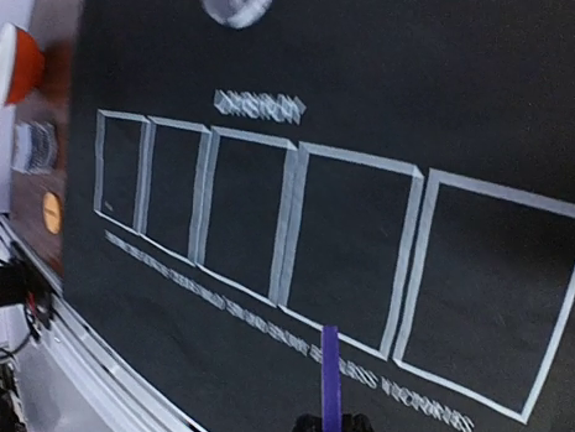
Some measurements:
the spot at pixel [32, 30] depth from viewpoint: 54cm.
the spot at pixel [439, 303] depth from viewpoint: 18cm.
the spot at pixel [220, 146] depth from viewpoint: 27cm.
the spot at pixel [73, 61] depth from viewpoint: 39cm.
